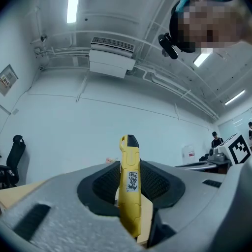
the spot at (152, 149) → the utility knife at (131, 187) length = 1.4 m
farther from camera (the spot at (194, 123) vs the utility knife at (131, 187)) = the spot at (194, 123)
3D distance between the spot at (134, 99) and the spot at (114, 74) = 0.8 m
the spot at (152, 149) range from camera = 1.3 m
depth to the spot at (134, 99) = 1.7 m
